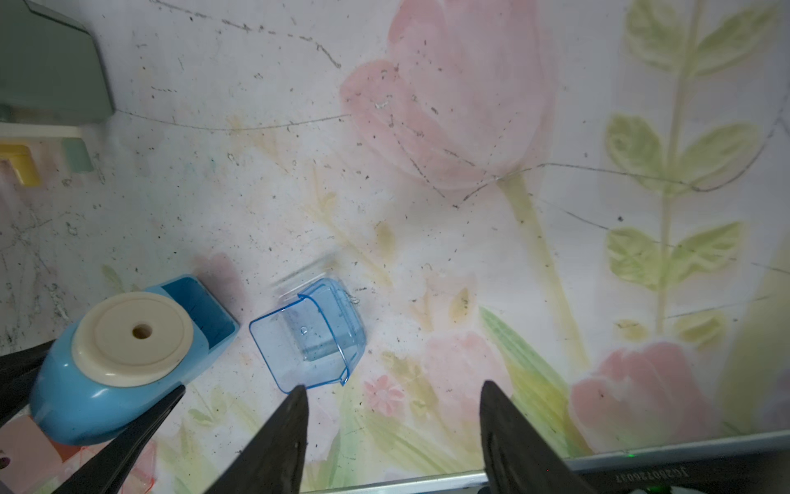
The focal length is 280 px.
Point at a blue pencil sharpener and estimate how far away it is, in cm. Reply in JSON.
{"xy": [152, 336], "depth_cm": 15.0}
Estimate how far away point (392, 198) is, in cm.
16.3
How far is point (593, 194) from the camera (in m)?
0.138
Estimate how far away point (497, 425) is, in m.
0.081
